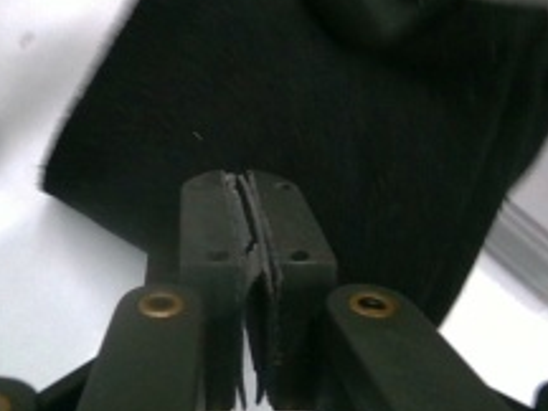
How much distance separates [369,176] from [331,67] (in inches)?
0.88

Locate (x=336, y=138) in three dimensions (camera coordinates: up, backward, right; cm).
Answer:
(1.2, -10.3, 1.1)

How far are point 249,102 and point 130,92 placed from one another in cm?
2.3

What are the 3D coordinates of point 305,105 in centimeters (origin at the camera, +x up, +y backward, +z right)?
(1.9, -10.4, 0.6)

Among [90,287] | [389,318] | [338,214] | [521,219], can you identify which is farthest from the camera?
[521,219]

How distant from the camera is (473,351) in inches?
5.87

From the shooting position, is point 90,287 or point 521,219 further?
point 521,219

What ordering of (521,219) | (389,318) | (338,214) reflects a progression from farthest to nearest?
(521,219) → (338,214) → (389,318)

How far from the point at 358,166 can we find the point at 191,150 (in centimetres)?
3.0

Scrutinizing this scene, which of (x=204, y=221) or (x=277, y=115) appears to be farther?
(x=277, y=115)

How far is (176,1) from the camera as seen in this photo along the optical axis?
10.4 cm

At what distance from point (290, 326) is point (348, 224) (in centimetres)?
3.2

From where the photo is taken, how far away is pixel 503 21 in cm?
10.5

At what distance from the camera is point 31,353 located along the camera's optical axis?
112mm

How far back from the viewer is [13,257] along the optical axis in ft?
0.38

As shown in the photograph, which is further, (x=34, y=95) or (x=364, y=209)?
(x=34, y=95)

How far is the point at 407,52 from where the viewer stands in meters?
0.11

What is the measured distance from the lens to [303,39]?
0.11 m

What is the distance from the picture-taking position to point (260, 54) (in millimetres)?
105

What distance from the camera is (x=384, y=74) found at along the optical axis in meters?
0.11

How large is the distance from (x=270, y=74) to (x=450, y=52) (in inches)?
1.30

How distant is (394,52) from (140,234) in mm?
59

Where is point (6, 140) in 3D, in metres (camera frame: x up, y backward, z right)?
(0.016, -0.125, -0.065)
